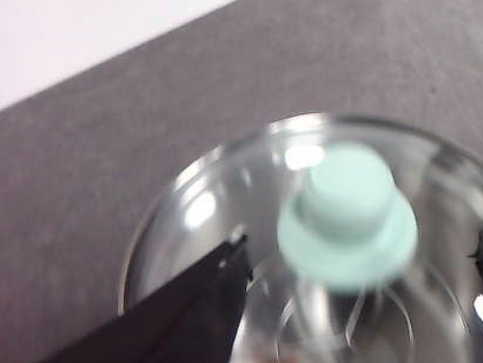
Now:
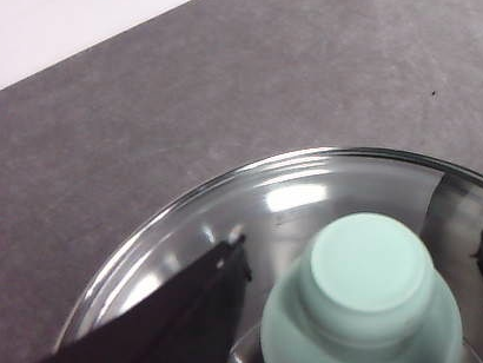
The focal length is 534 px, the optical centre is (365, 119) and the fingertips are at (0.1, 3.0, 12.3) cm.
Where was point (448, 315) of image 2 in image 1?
[404, 220]
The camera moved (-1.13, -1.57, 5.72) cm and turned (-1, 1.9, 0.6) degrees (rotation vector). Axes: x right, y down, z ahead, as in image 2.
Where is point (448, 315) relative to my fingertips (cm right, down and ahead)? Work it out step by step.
Same point in image 1: (404, 220)
Lens distortion: small
With the camera's turn undone = (404, 220) rotated by (1, -1.9, -0.6) degrees = (387, 210)
Parallax in y = 210 - 315 = -105 px
Pixels from centre = 210 - 119 = 91 px
Depth = (focal length * move down - pixels from centre * move ahead) / parallax = (534 * (-1.57) - 91 * 5.72) / (-105) = (-838.38 - 520.52) / (-105) = -1358.9 / (-105) = 12.9 cm
Right of the camera = (x - centre x) * depth / focal length = (448 - 365) * 12.9 / 534 = 2.0 cm
Down from the camera = (y - centre y) * depth / focal length = (315 - 119) * 12.9 / 534 = 4.7 cm
From the fingertips = (right, down, depth) - fingertips = (2.0, 4.7, 12.9) - (0.1, 3.0, 12.3) = (1.9, 1.7, 0.6) cm
Is that point where the fingertips would close? no
